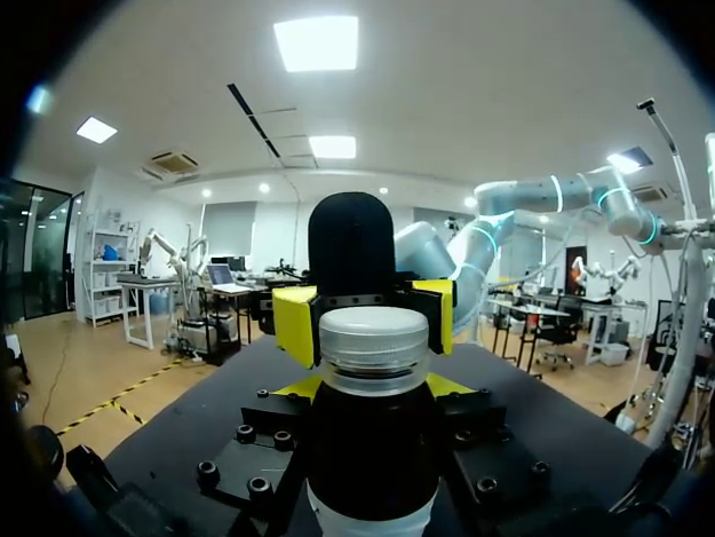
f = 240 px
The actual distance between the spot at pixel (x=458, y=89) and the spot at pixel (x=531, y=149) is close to 1.33 meters.
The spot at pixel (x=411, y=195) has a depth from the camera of 4.11 meters.
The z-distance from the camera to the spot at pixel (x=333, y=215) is 0.20 meters.
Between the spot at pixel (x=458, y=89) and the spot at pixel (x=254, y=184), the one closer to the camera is the spot at pixel (x=458, y=89).
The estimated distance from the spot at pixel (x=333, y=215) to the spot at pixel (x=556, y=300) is 3.69 meters.
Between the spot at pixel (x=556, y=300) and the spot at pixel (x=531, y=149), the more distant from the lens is the spot at pixel (x=556, y=300).
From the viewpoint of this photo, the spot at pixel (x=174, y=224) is 3.97 meters away.
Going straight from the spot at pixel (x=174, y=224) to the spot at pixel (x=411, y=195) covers 4.80 meters.
